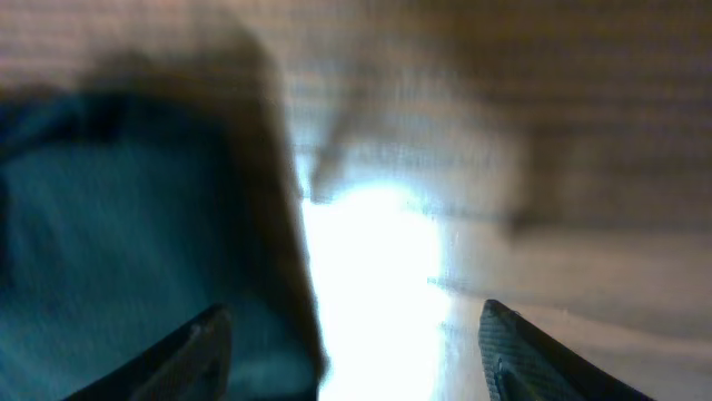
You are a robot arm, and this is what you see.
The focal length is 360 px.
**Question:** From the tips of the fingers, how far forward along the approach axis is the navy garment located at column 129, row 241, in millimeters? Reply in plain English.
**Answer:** 34 mm forward.

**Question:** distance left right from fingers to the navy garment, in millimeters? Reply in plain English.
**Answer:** For the navy garment: 77 mm to the left.

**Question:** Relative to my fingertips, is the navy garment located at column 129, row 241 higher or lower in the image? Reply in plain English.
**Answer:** In the image, the navy garment located at column 129, row 241 appears higher than the fingertips.

